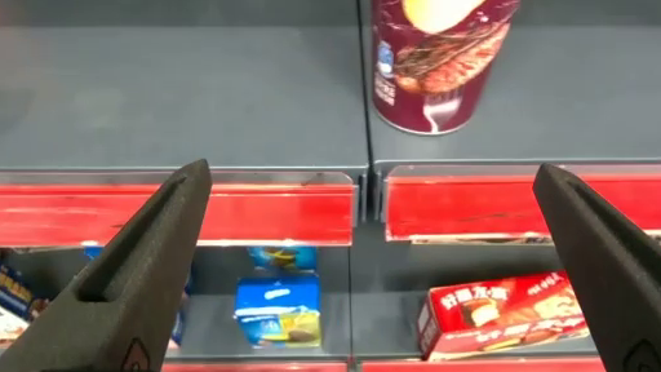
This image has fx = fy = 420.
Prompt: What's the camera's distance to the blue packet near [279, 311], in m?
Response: The blue packet near [279, 311] sits about 0.483 m away.

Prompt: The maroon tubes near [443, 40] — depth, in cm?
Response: 20.6 cm, roughly.

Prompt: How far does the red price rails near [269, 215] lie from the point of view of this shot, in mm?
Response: Approximately 247 mm.

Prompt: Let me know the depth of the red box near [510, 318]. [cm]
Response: Approximately 48.7 cm.

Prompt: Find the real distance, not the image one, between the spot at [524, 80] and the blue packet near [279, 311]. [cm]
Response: I'd say 35.1 cm.

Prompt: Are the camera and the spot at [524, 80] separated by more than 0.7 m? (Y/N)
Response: N.

